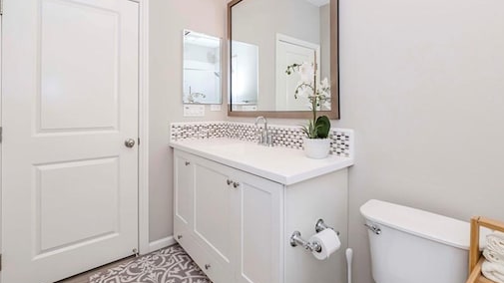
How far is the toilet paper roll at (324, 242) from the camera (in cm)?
94.9
